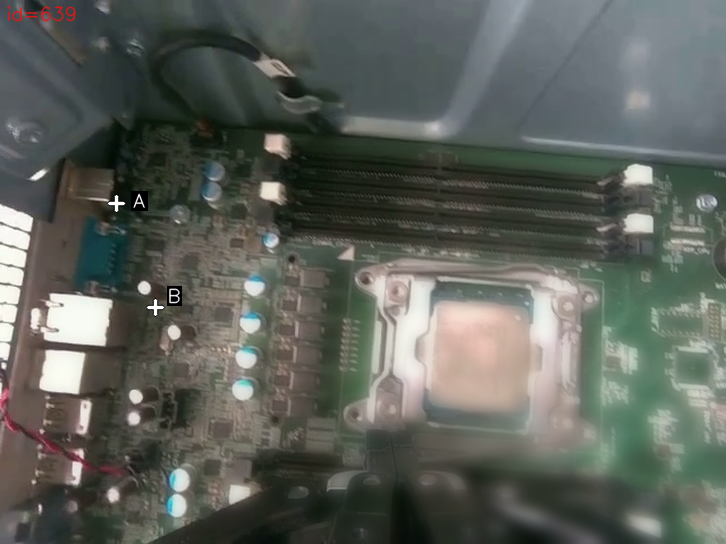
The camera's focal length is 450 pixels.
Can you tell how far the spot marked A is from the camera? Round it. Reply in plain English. 17cm or so.
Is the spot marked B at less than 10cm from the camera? No.
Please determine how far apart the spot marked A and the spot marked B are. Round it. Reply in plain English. About 4cm.
